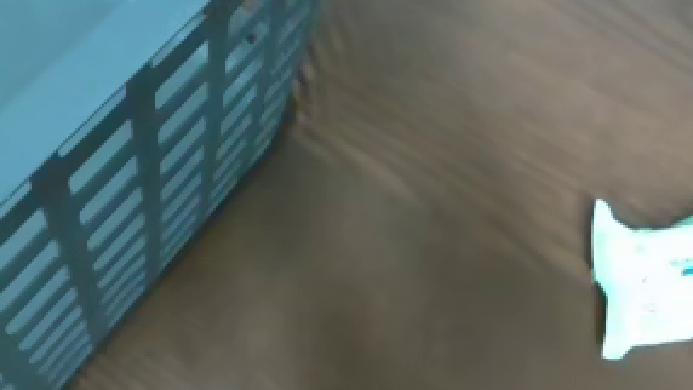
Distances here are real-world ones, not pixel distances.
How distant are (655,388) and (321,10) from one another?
12.21 inches

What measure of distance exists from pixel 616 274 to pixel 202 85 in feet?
0.88

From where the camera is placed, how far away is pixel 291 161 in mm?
473

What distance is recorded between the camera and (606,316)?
0.43m

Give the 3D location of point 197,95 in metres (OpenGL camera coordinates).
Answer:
(-0.051, 0.034, -0.267)

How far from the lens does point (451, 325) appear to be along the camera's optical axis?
44.1 centimetres

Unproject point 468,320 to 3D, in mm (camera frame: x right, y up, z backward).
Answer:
(68, -70, -443)

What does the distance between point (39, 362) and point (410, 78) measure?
295 mm

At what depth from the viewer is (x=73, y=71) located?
167 mm

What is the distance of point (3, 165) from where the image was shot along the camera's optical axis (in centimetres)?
15.5

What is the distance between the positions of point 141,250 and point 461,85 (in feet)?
0.85

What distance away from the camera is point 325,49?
513 millimetres

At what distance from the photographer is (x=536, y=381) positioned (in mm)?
433

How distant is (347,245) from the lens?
453 mm

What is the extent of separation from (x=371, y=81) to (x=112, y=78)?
34.9cm

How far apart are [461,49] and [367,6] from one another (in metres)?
0.07

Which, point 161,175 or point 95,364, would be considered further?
point 95,364

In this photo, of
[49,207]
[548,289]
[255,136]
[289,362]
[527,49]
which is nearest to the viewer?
[49,207]

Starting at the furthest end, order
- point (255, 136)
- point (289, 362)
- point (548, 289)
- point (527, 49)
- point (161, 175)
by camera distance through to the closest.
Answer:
point (527, 49) → point (548, 289) → point (289, 362) → point (255, 136) → point (161, 175)

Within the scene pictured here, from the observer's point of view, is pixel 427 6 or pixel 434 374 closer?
pixel 434 374

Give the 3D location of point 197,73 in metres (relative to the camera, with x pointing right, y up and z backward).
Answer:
(-0.048, 0.039, -0.251)

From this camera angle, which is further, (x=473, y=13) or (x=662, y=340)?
(x=473, y=13)

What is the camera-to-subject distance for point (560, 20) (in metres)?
0.55
